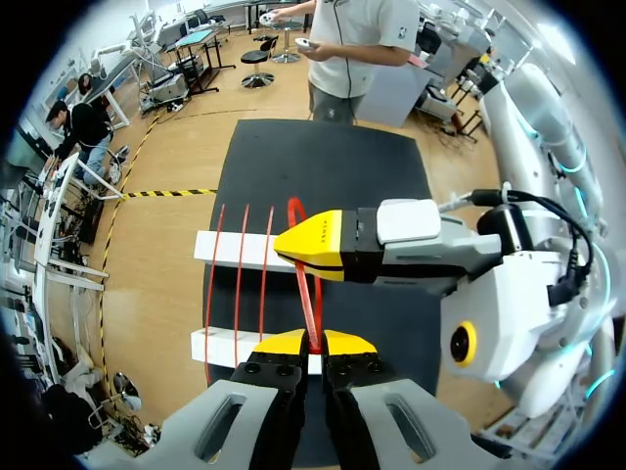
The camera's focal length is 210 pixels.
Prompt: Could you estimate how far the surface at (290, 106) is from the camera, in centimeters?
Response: 164.1cm.

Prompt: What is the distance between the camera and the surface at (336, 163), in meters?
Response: 0.614m.

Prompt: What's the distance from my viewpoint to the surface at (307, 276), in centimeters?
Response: 50.9cm.

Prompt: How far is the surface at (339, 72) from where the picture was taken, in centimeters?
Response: 56.1cm.

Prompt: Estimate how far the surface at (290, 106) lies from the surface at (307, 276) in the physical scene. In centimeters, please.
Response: 178.7cm.

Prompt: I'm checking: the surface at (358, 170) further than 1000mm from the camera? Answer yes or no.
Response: No.

